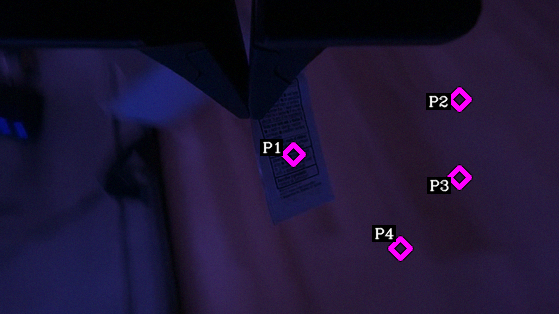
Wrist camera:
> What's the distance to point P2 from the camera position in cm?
approximately 21.0 cm
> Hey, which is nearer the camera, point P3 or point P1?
point P1
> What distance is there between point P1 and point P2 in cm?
approximately 16.7 cm
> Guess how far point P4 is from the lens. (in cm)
approximately 20.8 cm
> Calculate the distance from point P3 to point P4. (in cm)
approximately 6.6 cm
